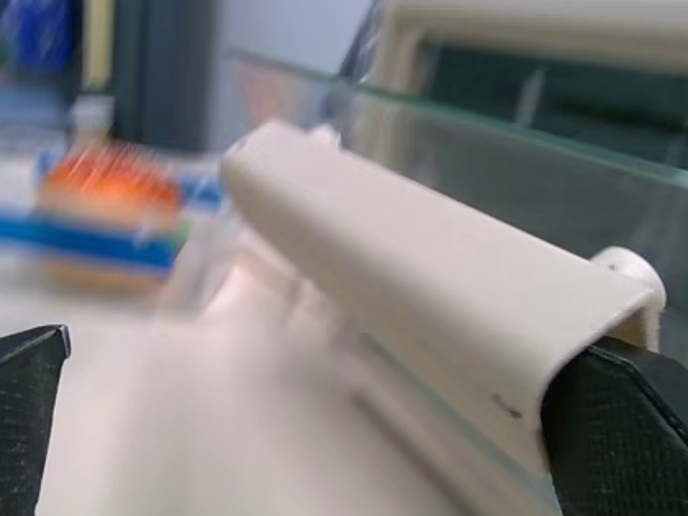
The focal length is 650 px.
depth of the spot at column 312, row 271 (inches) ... 5.7
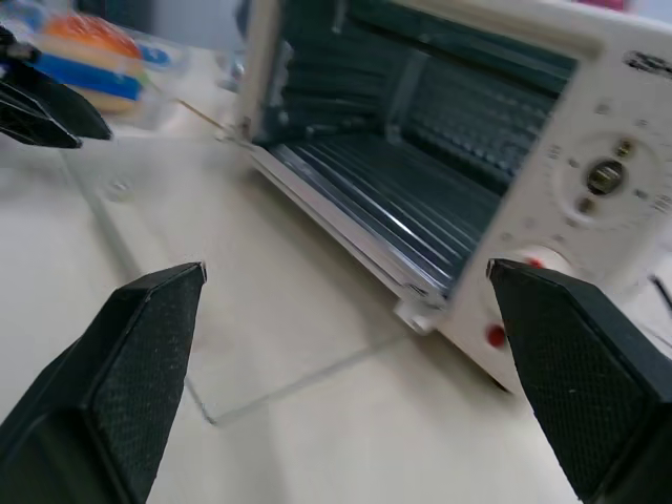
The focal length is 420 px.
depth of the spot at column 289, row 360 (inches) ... 8.8
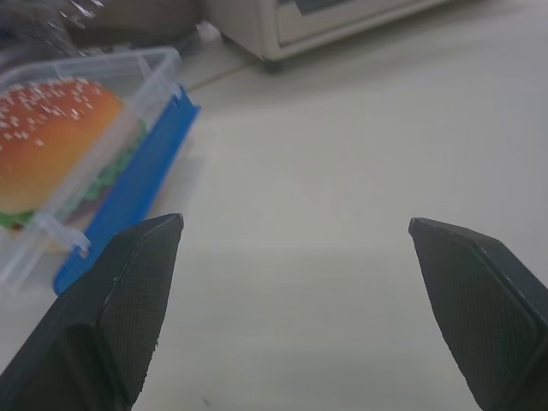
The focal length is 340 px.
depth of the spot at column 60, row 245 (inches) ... 5.7
